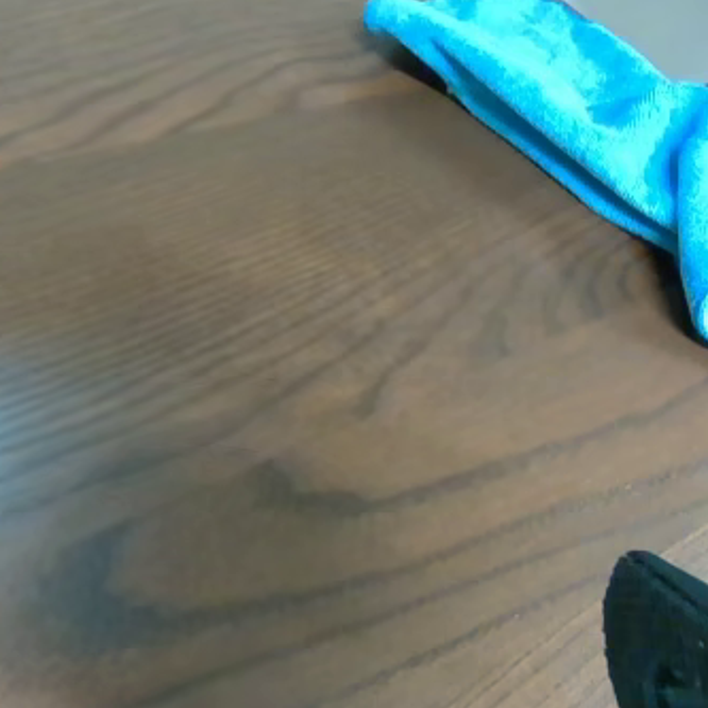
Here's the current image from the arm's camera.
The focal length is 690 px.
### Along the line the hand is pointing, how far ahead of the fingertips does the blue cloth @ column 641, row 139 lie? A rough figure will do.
about 31cm

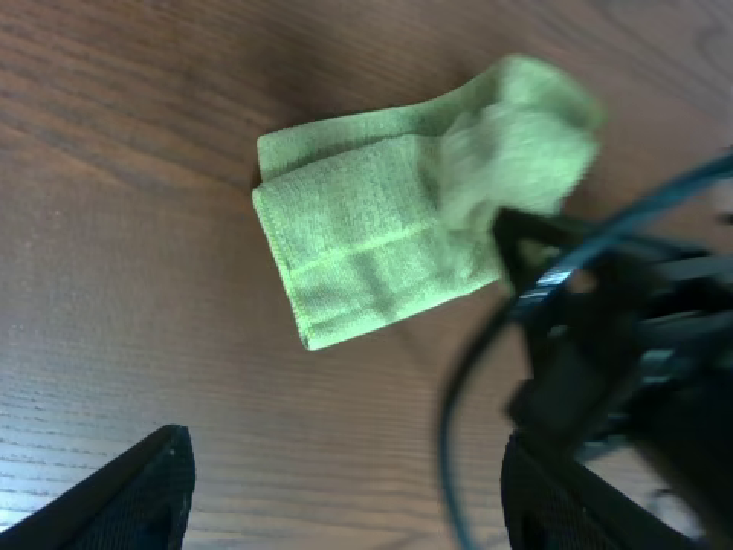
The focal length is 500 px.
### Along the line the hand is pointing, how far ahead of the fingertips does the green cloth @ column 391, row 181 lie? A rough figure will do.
about 23cm

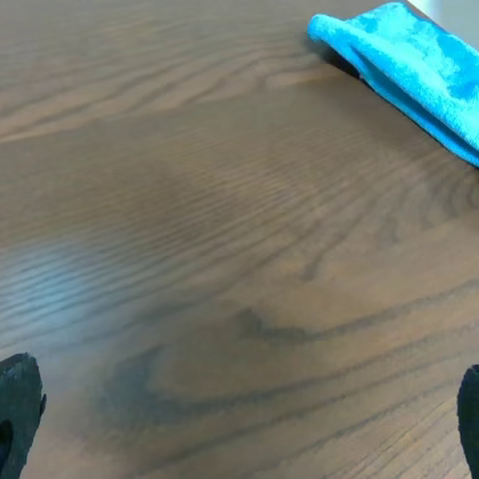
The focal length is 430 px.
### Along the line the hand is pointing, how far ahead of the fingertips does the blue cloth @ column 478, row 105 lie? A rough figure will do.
about 31cm

